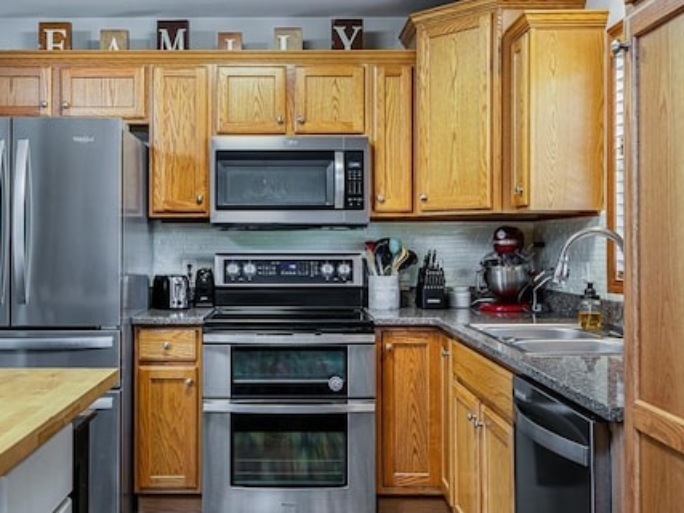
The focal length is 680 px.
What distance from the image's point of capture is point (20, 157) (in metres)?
2.75

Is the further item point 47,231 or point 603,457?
point 47,231

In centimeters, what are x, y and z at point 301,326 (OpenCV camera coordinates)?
(-18, 31, 303)

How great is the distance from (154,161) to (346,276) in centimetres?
114

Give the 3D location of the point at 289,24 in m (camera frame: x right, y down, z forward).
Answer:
(-0.29, -1.26, 3.70)

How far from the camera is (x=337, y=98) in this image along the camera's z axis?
11.0 ft

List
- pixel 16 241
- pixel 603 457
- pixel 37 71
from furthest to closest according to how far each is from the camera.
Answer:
pixel 37 71 > pixel 16 241 > pixel 603 457

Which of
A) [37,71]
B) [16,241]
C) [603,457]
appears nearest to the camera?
[603,457]

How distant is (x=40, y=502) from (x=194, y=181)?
2.27 m

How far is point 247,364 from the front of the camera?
2.95m

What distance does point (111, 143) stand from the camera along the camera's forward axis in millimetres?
2824

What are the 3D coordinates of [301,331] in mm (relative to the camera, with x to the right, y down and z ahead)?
(-179, 330, 2981)

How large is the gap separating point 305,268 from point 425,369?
34.2 inches

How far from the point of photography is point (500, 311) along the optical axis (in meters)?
3.23

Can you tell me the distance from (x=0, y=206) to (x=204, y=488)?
1.49 meters

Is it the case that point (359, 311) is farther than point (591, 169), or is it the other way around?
point (359, 311)

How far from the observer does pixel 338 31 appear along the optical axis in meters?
3.52

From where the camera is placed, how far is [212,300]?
11.5ft

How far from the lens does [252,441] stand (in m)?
2.93

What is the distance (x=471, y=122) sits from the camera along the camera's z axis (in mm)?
3137

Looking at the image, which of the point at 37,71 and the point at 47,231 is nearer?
the point at 47,231

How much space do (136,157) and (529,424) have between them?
2.14 meters

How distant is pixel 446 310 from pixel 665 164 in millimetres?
2280
